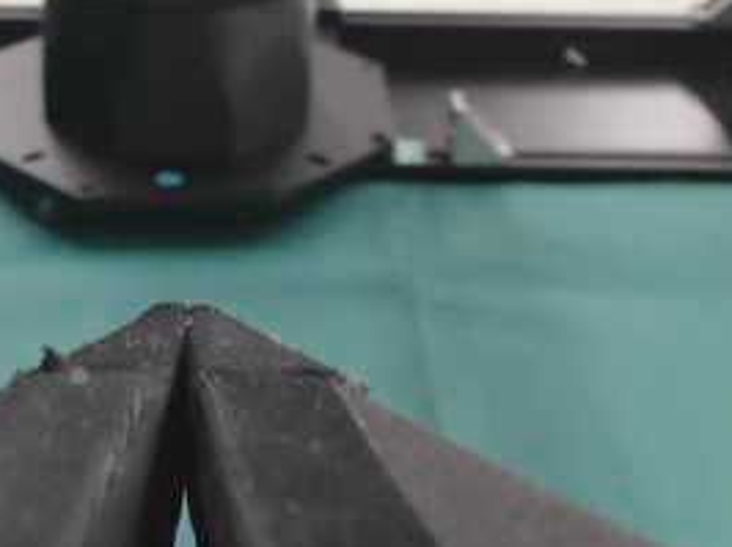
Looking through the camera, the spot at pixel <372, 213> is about 703 millimetres away.
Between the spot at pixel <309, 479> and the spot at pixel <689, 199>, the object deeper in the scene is the spot at pixel <689, 199>.
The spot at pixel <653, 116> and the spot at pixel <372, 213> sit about 179 millimetres from each other.
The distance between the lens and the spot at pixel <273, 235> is 684 millimetres.
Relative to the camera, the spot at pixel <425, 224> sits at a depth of 702 millimetres.
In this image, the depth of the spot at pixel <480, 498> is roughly 75 millimetres.
